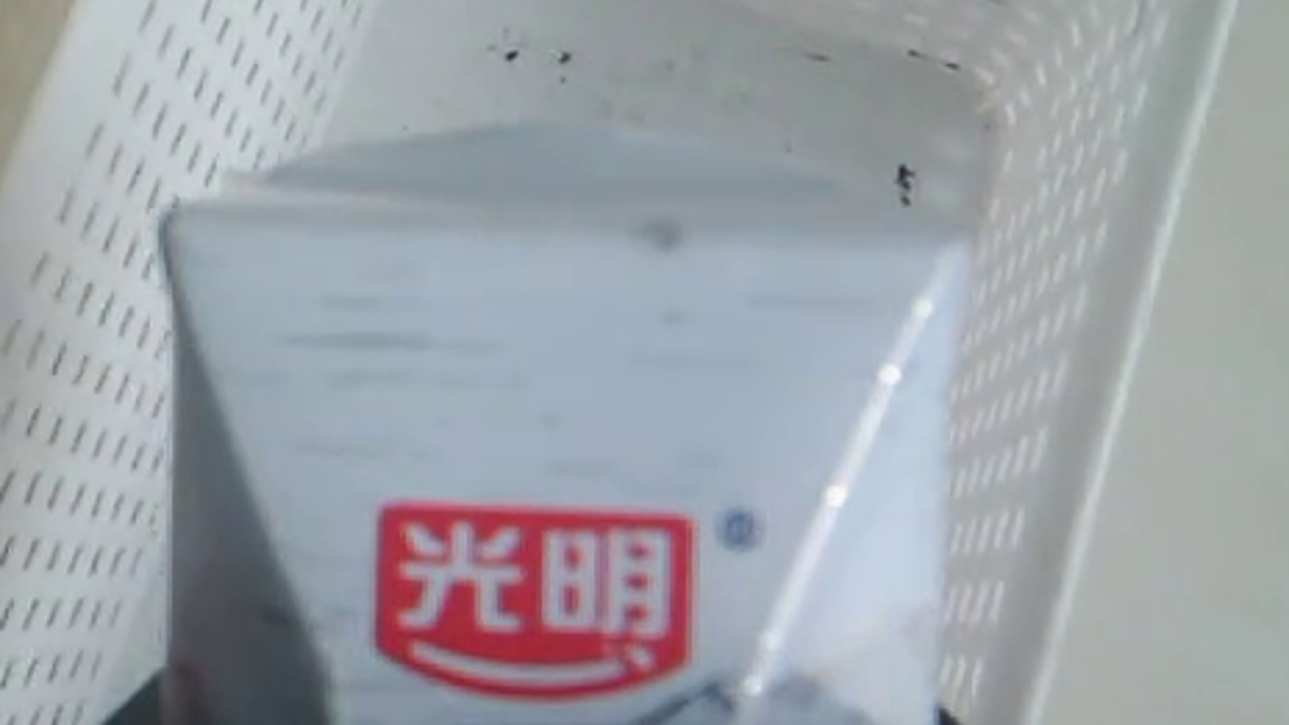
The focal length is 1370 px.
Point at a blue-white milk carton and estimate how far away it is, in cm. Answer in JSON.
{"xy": [556, 668], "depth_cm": 7.5}
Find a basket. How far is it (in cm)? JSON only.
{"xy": [470, 56], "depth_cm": 27.4}
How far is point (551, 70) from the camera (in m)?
0.272
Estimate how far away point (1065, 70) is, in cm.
22.8
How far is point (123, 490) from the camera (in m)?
0.239
